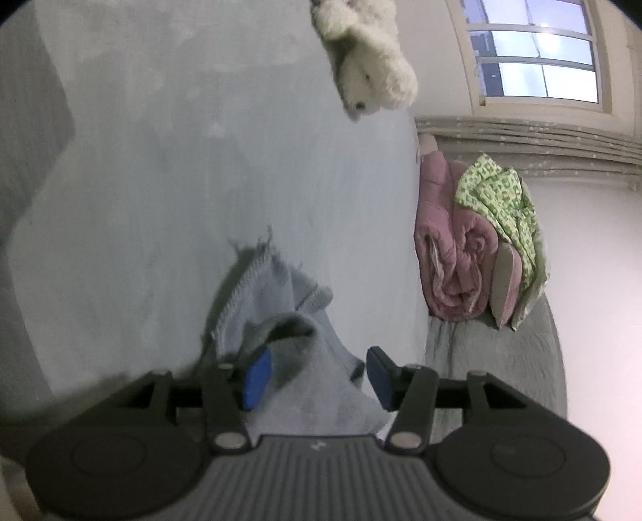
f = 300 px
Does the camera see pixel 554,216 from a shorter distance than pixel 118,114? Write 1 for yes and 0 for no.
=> 0
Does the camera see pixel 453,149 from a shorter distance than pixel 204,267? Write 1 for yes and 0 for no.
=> 0
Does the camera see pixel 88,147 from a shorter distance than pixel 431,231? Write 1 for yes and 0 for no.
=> 1
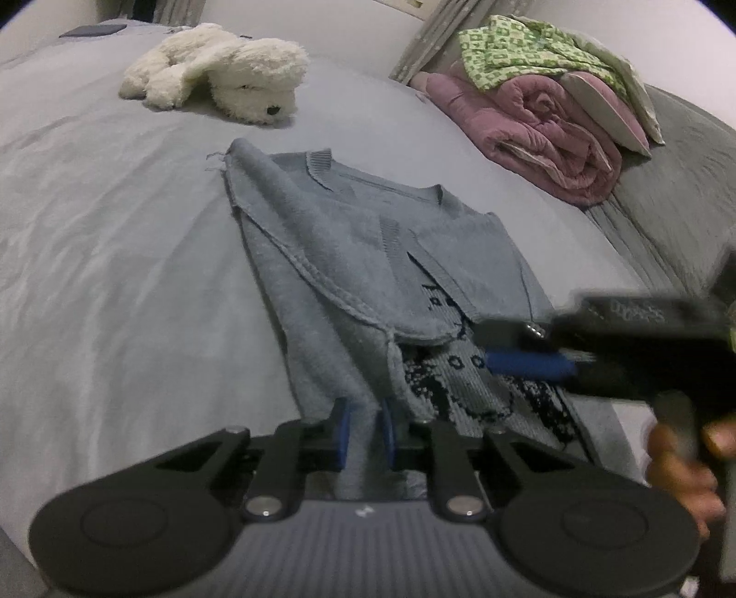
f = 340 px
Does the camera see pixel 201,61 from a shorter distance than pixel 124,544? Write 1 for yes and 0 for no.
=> 0
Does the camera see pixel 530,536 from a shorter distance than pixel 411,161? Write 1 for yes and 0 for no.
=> 1
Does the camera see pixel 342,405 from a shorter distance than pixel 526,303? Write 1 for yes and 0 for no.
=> 1
